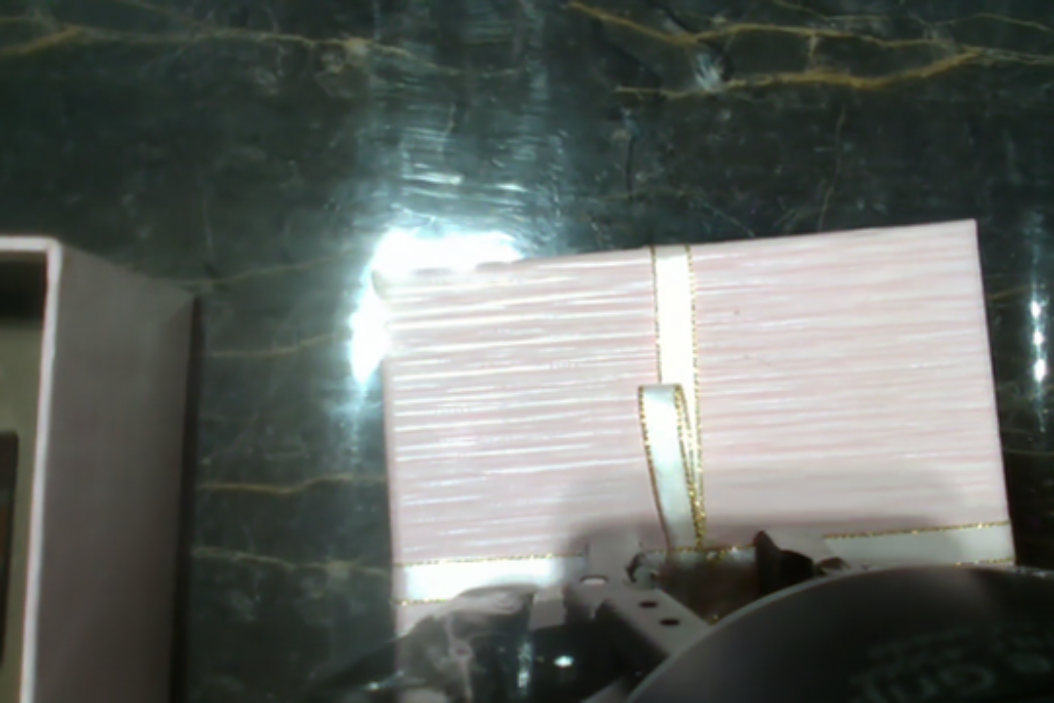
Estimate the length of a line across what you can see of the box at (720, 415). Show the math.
Actual span ≈ 12.9 cm
Endpoints: (387, 451), (992, 386)
Apparent span = √((992 − 387)² + (451 − 386)²) = 608 px
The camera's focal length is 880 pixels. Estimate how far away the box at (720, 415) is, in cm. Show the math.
Distance = focal length × actual span ÷ apparent span = 880 × 12.9 ÷ 608 = 18.7 cm
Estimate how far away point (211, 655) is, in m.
0.242
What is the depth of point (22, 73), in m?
0.253
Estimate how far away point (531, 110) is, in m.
0.253
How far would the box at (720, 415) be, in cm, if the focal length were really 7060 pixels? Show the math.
Distance = focal length × actual span ÷ apparent span = 7060 × 12.9 ÷ 608 = 149.8 cm
